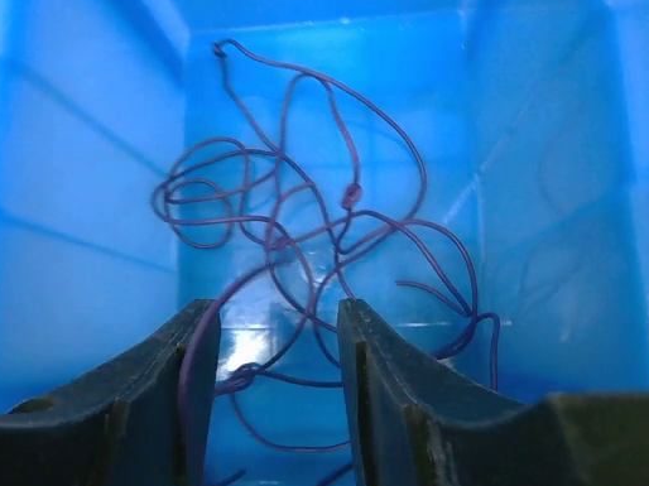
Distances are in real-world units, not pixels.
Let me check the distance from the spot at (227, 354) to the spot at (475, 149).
5.1 inches
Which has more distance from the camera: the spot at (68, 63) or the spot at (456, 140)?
the spot at (456, 140)
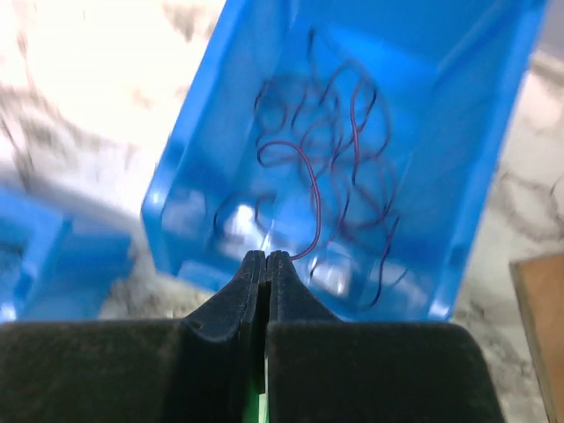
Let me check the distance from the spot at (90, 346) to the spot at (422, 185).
8.8 inches
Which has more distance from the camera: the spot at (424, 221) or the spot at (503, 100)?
the spot at (424, 221)
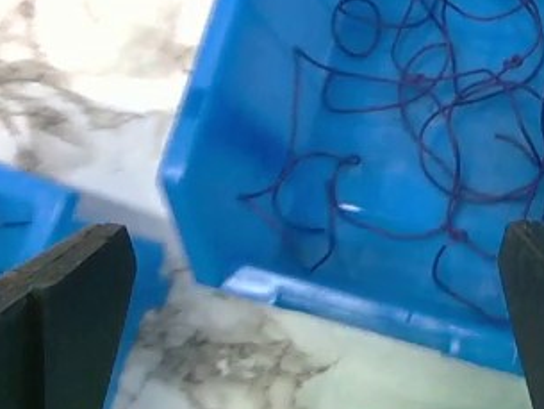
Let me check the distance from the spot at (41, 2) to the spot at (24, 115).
2.9 inches
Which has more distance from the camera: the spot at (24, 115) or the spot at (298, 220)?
the spot at (24, 115)
